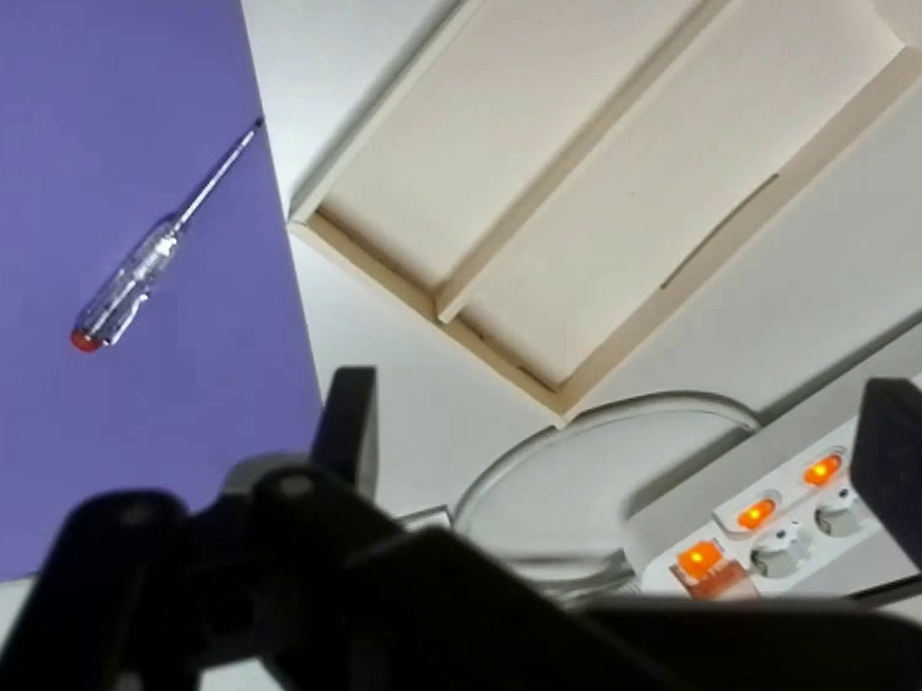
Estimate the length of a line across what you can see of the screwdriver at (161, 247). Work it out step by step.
True span ≈ 14.5 cm
Edges: (80, 349), (263, 120)
Apparent span = √((263 - 80)² + (349 - 120)²) = 293 px
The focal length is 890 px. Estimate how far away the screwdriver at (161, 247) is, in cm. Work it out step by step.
Distance from the camera = focal length × true span / apparent span = 890 × 14.5 / 293 = 44.0 cm
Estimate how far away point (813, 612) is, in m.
0.096
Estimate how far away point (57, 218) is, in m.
0.415
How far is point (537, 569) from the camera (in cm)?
54.1
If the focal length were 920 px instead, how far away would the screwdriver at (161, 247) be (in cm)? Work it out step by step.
Distance from the camera = focal length × true span / apparent span = 920 × 14.5 / 293 = 45.5 cm
